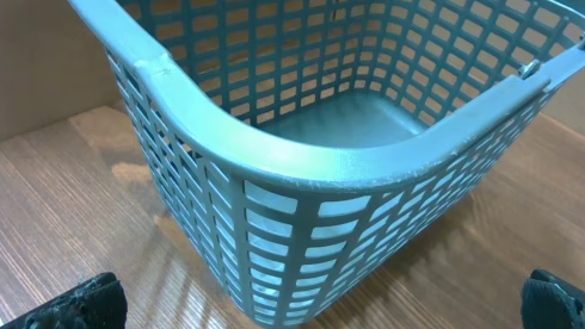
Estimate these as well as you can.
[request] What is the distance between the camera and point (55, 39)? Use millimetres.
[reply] Depth: 470 millimetres.
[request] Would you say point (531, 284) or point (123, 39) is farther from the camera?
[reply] Looks like point (123, 39).
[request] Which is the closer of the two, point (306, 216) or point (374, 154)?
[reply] Looks like point (374, 154).
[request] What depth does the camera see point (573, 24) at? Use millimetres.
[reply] Somewhere near 363 millimetres.
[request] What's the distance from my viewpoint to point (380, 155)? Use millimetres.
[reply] The depth is 130 millimetres.
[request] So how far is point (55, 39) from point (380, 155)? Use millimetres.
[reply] Straight line: 478 millimetres.
